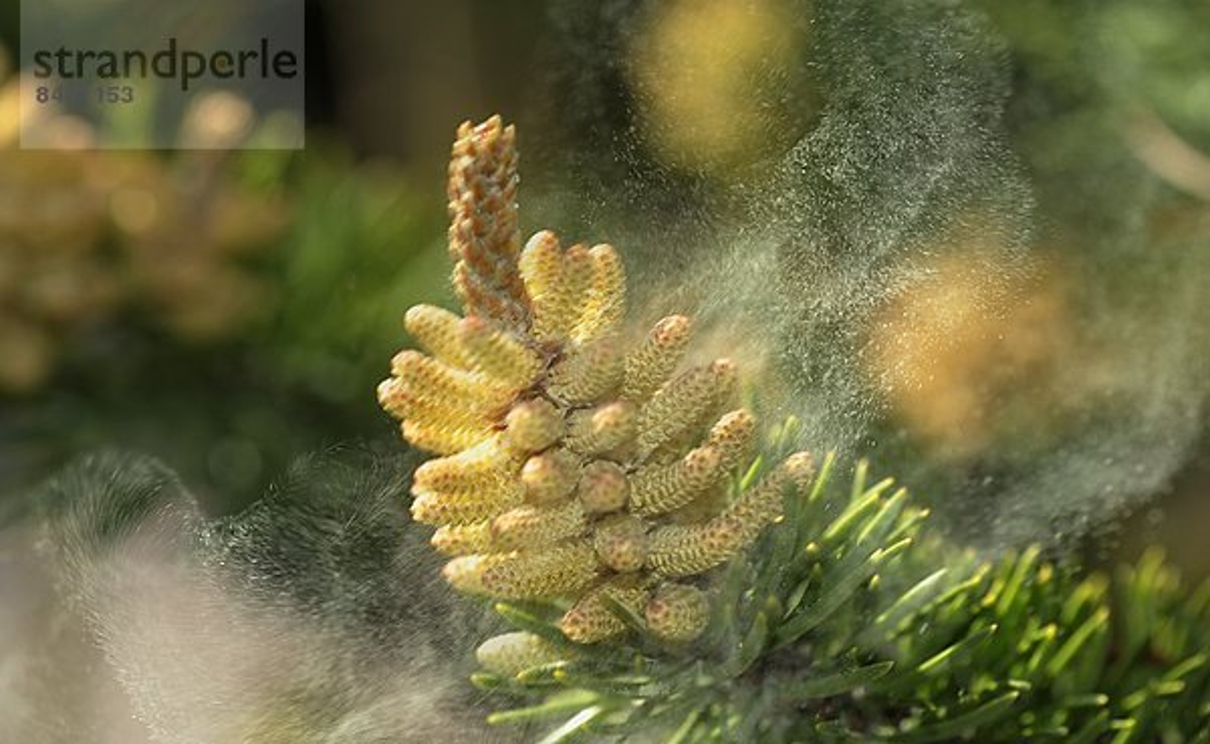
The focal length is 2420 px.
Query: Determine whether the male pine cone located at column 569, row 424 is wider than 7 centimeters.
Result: Nope
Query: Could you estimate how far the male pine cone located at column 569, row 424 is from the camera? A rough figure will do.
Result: 26 centimeters
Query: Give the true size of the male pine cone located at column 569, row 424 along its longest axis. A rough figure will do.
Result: 6 centimeters
